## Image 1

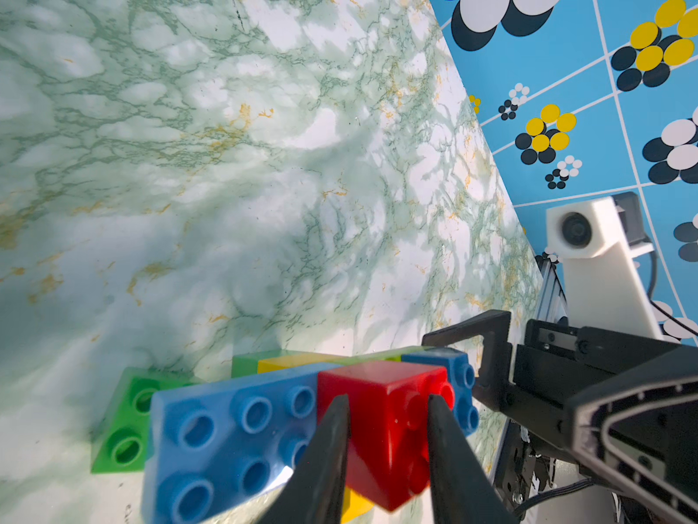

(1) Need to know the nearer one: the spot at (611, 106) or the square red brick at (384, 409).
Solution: square red brick at (384, 409)
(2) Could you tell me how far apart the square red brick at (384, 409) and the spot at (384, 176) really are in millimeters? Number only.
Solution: 242
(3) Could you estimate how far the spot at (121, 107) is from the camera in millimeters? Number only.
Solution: 172
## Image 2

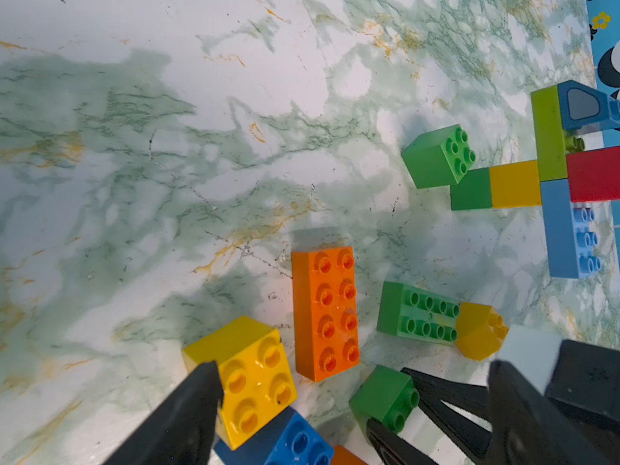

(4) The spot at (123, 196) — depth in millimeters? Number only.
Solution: 169
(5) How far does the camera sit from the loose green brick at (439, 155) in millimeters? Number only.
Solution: 245
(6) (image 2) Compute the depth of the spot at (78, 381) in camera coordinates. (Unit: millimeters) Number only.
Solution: 163
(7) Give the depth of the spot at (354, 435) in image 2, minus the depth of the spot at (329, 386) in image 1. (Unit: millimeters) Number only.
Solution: 137
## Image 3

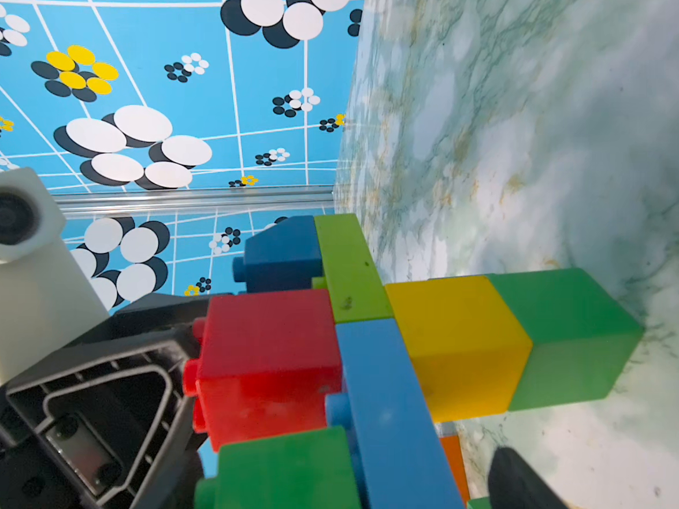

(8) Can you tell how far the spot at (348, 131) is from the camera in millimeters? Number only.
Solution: 579
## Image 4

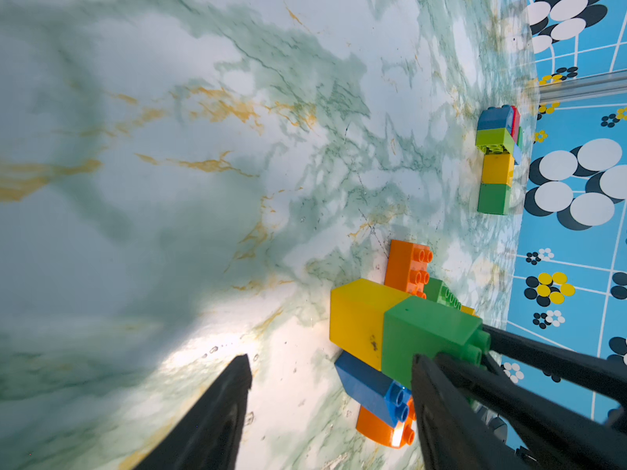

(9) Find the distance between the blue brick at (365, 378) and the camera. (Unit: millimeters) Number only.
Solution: 164
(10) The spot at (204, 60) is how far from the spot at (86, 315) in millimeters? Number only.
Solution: 91
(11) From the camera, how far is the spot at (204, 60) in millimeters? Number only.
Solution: 98
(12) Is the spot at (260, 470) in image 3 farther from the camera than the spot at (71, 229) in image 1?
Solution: No.
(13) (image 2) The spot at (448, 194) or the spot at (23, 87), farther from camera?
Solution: spot at (448, 194)
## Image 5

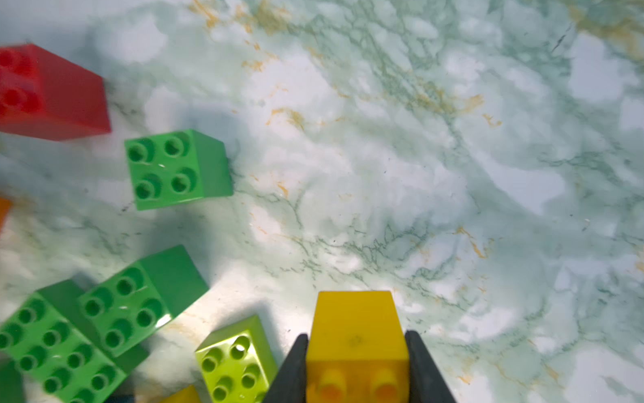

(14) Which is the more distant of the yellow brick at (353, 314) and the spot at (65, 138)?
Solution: spot at (65, 138)
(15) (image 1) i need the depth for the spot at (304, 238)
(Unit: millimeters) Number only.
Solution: 230
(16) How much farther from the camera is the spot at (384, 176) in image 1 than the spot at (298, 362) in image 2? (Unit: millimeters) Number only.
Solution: 78
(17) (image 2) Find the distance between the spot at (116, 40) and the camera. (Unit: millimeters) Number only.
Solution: 165
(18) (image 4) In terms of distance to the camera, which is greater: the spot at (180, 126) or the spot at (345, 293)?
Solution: spot at (345, 293)
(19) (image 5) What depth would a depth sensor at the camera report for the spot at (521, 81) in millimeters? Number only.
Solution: 167
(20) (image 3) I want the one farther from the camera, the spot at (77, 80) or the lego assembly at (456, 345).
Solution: spot at (77, 80)
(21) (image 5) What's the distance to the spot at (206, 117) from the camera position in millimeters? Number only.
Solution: 172
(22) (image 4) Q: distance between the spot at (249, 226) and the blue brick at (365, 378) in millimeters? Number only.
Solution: 114
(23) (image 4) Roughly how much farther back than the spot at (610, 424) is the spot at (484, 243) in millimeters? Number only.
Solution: 304
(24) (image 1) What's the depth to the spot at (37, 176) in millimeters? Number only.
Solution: 151
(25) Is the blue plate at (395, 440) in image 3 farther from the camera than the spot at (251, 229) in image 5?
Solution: No.
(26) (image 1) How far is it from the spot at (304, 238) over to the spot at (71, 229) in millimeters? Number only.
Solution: 124
